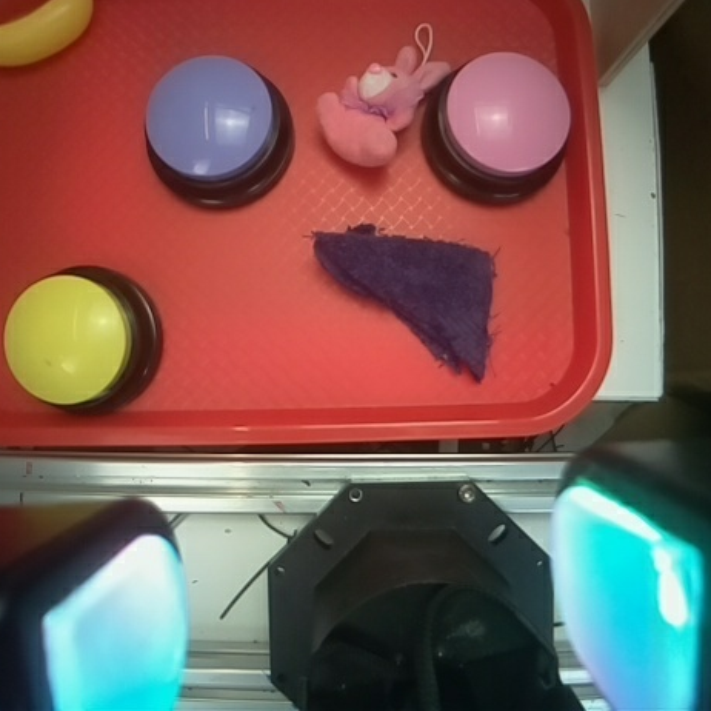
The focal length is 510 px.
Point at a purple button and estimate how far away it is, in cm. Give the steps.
Position in the image: (216, 125)
Edge pixels: (217, 56), (217, 205)
Apparent span = 205 - 56 = 149 px
Real span ≈ 8.2 cm
Distance = focal length * real span / apparent span = 510 * 8.2 / 149 = 28.1 cm
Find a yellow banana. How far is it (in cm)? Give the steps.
Position in the image: (30, 23)
Edge pixels: (26, 15), (46, 58)
Apparent span = sqrt((46 - 26)^2 + (58 - 15)^2) = 47 px
Real span ≈ 2.8 cm
Distance = focal length * real span / apparent span = 510 * 2.8 / 47 = 30.4 cm
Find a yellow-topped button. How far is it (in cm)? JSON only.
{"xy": [77, 337], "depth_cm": 25.8}
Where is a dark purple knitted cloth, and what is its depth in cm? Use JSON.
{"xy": [427, 291], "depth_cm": 29.1}
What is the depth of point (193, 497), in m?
0.287
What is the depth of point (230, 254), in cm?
30.4
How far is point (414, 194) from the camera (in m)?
0.310
